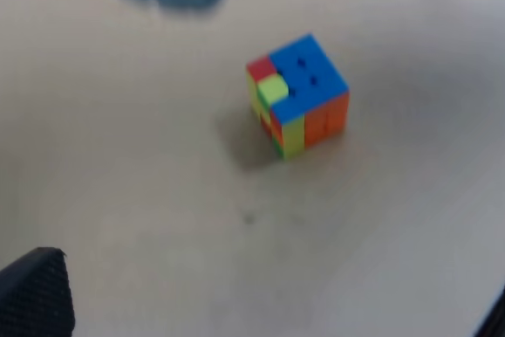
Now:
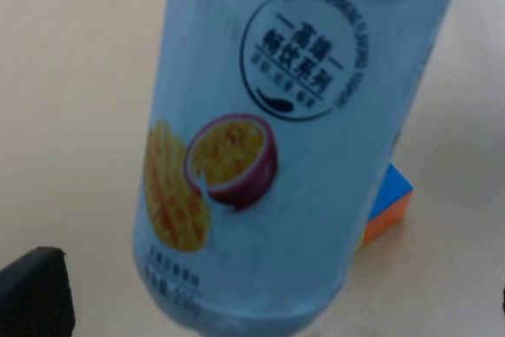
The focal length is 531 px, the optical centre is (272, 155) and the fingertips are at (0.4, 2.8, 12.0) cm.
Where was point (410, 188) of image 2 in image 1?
[345, 88]
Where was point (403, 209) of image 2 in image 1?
[342, 118]
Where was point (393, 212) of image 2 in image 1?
[332, 116]
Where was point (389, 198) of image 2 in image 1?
[325, 93]
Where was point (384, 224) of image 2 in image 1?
[324, 128]
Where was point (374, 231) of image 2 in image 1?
[314, 133]
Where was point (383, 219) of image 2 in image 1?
[322, 121]
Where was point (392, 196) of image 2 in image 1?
[328, 92]
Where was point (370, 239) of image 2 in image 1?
[311, 142]
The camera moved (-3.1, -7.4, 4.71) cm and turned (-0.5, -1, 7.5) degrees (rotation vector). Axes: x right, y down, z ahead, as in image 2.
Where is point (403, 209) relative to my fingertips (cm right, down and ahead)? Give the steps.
Match in image 1: (342, 118)
Lens distortion: small
Without the rotation = (342, 118) rotated by (0.5, 1, -7.5) degrees = (346, 104)
Shift in y = 104 − 209 = -105 px
Pixels from centre = 104 − 155 = -51 px
Depth = (focal length × move down − pixels from centre × move ahead) / shift = (531 × (-7.4) − (-51) × 4.71) / (-105) = (-3929.4 − (-240.21)) / (-105) = -3689.19 / (-105) = 35.1 cm
Right of the camera = (x − centre x) × depth / focal length = (403 − 272) × 35.1 / 531 = 8.7 cm
Down from the camera = (y − centre y) × depth / focal length = (209 − 155) × 35.1 / 531 = 3.6 cm
Offset = (right, down, depth) − fingertips = (8.7, 3.6, 35.1) − (0.4, 2.8, 12.0) = (8.3, 0.8, 23.1) cm
Would closing now pinch that exact spot? no
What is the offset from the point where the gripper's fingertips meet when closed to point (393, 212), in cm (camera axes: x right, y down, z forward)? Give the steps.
Match in image 1: (332, 116)
Lens distortion: small
Without the rotation = (332, 116) rotated by (0.5, 1, -7.5) degrees = (335, 103)
Shift in y = 103 − 212 = -109 px
Pixels from centre = 103 − 155 = -52 px
Depth = (focal length × move down − pixels from centre × move ahead) / shift = (531 × (-7.4) − (-52) × 4.71) / (-109) = (-3929.4 − (-244.92)) / (-109) = -3684.48 / (-109) = 33.8 cm
Right of the camera = (x − centre x) × depth / focal length = (393 − 272) × 33.8 / 531 = 7.7 cm
Down from the camera = (y − centre y) × depth / focal length = (212 − 155) × 33.8 / 531 = 3.6 cm
Offset = (right, down, depth) − fingertips = (7.7, 3.6, 33.8) − (0.4, 2.8, 12.0) = (7.3, 0.8, 21.8) cm
Would closing now pinch that exact spot? no
